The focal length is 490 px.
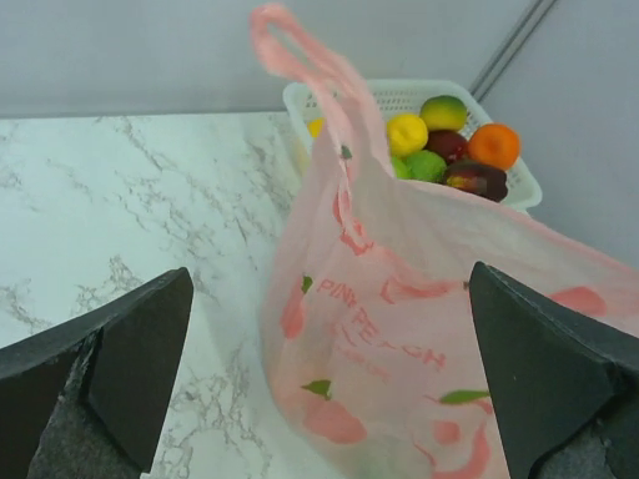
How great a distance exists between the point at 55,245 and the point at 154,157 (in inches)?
6.77

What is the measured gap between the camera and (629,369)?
0.237 ft

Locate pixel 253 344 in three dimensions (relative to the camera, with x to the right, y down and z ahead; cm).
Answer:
(-7.3, 11.7, 55.1)

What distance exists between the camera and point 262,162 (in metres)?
0.707

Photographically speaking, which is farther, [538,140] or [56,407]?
[538,140]

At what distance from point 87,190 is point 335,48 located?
16.21 inches

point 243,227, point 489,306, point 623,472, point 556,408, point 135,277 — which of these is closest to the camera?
point 623,472

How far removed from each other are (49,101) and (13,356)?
2.146ft

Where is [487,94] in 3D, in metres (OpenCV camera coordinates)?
(0.337, -0.292, 0.959)

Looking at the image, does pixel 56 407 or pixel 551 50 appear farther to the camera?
pixel 551 50

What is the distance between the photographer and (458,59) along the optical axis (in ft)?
2.870

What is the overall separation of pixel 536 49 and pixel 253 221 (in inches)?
23.94

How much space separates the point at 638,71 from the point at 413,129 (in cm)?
35.1

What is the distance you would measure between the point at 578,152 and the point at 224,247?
62.0cm

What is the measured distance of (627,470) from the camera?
0.071 meters

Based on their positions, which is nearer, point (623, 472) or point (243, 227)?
point (623, 472)

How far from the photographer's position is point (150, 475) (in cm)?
45.1

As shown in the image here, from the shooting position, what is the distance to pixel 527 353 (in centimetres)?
10.7

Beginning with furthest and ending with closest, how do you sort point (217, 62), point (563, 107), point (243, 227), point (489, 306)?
point (563, 107), point (217, 62), point (243, 227), point (489, 306)

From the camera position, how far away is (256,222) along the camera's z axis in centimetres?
64.5

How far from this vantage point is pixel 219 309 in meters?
0.560

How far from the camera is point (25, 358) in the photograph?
8.3cm

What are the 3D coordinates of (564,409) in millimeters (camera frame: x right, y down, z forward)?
(45, 31, 90)
